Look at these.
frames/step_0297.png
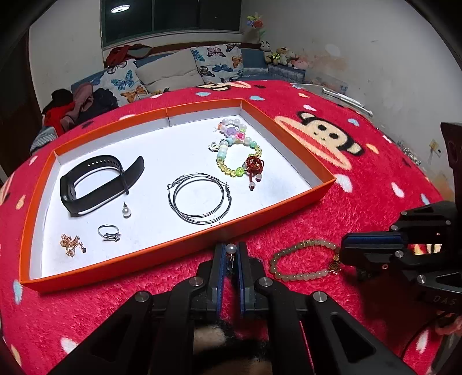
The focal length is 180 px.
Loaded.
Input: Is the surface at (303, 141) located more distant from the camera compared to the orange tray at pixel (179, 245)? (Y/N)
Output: Y
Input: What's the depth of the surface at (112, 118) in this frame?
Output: 25.8 centimeters
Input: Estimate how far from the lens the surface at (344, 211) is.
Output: 16.0 centimeters
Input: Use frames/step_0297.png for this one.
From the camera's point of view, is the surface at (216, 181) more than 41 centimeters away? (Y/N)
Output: N
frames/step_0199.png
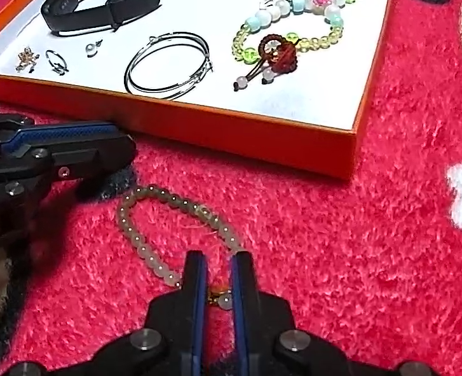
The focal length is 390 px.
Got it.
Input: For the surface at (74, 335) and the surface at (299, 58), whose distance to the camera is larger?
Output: the surface at (299, 58)
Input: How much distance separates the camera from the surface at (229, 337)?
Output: 12.6 centimeters
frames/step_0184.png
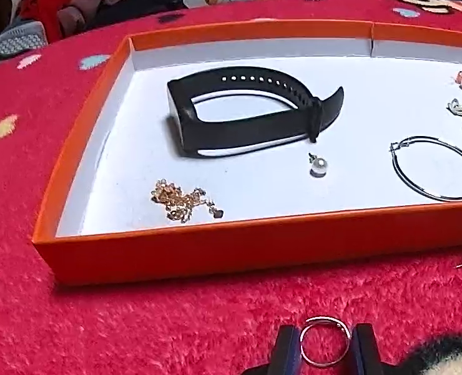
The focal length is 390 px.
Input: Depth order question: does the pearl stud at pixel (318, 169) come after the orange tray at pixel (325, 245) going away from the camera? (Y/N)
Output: Y
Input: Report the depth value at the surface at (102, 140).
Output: 21.4 centimeters
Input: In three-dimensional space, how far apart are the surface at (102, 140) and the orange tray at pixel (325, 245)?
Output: 14.3 centimeters
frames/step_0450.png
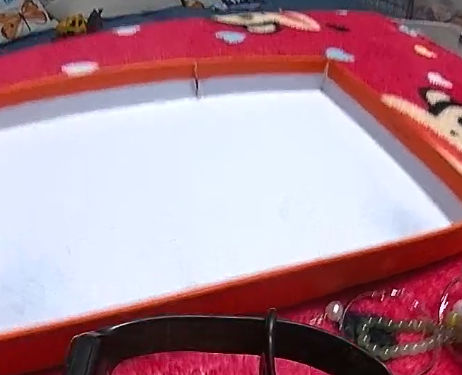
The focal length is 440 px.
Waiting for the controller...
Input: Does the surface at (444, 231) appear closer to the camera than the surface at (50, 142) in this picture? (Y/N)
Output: Y
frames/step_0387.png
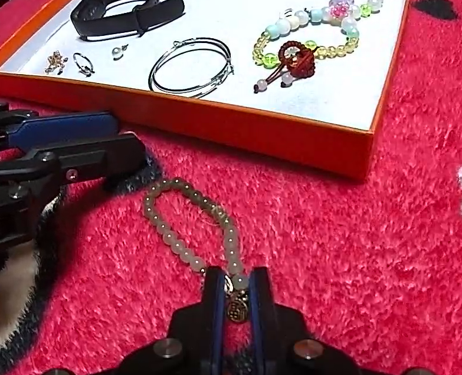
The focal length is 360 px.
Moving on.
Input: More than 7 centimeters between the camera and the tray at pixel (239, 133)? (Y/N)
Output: Y
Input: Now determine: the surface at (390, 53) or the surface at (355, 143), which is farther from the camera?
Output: the surface at (390, 53)
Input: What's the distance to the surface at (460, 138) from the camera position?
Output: 14.2 centimeters
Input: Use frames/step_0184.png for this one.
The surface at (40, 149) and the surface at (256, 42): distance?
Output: 16.9 centimeters
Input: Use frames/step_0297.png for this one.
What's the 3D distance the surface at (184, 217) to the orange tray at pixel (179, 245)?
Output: 4.0 centimeters
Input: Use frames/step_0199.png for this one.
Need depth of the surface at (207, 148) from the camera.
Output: 17.6 centimeters
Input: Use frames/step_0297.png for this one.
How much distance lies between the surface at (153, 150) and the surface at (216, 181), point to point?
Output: 9.1 centimeters
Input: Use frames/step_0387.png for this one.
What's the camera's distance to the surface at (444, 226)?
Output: 12.2 centimeters
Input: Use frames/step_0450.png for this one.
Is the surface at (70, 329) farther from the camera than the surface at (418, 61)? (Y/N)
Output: N
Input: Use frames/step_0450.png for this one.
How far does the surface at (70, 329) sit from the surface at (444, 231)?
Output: 17.4 centimeters
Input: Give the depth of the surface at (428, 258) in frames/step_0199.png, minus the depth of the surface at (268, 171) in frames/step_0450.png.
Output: -13.3 centimeters
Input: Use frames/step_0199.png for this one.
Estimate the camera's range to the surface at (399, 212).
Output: 13.7 centimeters
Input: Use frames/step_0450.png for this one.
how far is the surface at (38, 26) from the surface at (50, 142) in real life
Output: 140.3 centimeters
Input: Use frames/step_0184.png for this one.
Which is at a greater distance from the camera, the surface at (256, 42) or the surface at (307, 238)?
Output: the surface at (256, 42)
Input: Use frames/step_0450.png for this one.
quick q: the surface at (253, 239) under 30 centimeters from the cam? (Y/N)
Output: Y
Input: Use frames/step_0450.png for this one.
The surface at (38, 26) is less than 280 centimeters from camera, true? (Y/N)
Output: Y
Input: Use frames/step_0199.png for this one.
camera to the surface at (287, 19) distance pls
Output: 21.3 centimeters
